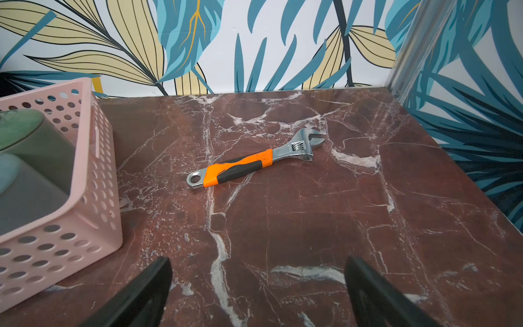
Prompt: A stop to keep the green canister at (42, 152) from being shoved away by the gripper should go on which side of the green canister, left or right, in the camera's view?
Response: Left

Prompt: If horizontal pixel positions are counted from the image's left edge, is the green canister's value larger or smaller than the gripper's?
Response: Smaller

